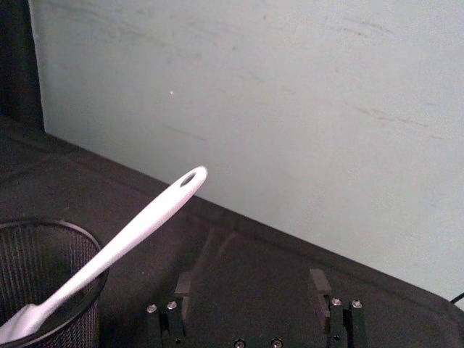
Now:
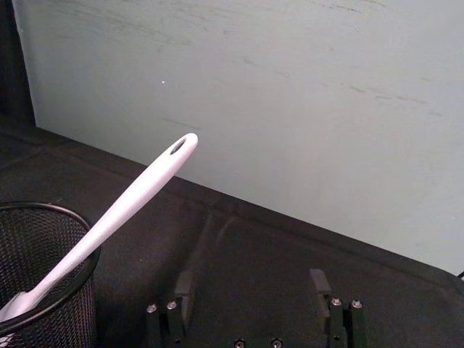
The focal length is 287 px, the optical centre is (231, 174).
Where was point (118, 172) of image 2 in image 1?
[124, 182]
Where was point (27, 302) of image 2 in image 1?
[37, 316]
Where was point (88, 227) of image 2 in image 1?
[98, 246]
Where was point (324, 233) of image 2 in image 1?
[322, 252]
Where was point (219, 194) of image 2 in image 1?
[221, 209]
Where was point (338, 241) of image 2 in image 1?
[336, 261]
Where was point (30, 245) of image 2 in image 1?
[41, 258]
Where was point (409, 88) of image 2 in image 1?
[412, 111]
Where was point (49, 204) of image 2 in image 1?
[62, 221]
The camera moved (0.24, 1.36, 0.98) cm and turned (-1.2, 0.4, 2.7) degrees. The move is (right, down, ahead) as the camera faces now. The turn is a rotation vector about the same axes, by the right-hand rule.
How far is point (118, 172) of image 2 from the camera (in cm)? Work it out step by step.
In image 1: (124, 182)
Lens distortion: small
Corrected for the turn = (124, 182) rotated by (1.2, -0.4, -2.7) degrees = (122, 181)
Disparity in y = 181 - 172 = 9 px, too small to triangulate
Depth by eye ~ 39.1 cm
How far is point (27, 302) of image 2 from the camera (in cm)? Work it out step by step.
In image 1: (37, 316)
Lens distortion: small
Corrected for the turn = (37, 316) rotated by (1.2, -0.4, -2.7) degrees = (43, 318)
Disparity in x = 43 - 27 = 16 px
Pixels from centre = 43 - 231 = -188 px
Depth = (focal length * move right - pixels from centre * move ahead) / disparity = (287 * 0.24 - (-188) * 0.98) / 16 = (68.88 - (-184.24)) / 16 = 253.12 / 16 = 15.8 cm
